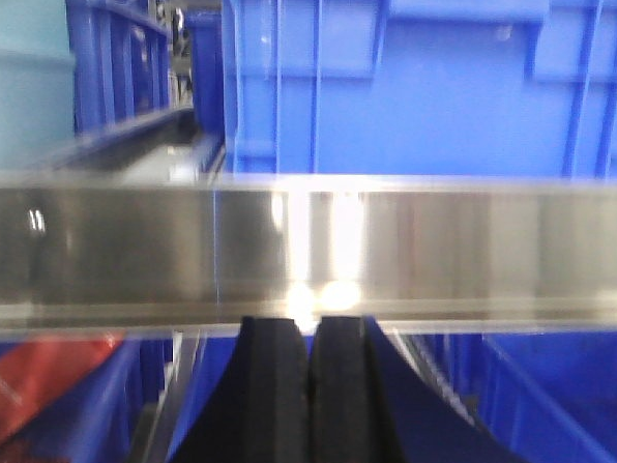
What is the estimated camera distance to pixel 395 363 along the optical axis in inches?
3.77

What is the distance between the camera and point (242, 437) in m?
0.077

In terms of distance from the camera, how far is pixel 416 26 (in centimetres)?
34.5

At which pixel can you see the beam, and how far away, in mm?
[305, 246], 315 mm

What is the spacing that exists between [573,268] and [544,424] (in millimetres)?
533

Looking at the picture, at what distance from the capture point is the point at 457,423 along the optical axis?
0.076 meters

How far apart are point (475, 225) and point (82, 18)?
0.480m

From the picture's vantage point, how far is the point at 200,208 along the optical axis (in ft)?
0.978

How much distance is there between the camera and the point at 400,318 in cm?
32.5

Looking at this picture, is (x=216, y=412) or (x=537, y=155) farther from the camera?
(x=537, y=155)

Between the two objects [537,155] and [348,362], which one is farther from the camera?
[537,155]

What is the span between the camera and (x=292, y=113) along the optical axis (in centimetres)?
35.2

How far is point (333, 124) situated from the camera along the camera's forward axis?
35.7cm

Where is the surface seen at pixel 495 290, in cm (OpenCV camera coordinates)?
(11.9, 3.8, 32.9)

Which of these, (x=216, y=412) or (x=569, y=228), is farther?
(x=569, y=228)

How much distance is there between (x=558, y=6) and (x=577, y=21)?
0.017m

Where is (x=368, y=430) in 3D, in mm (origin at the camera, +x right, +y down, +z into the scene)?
(9, 32, 83)
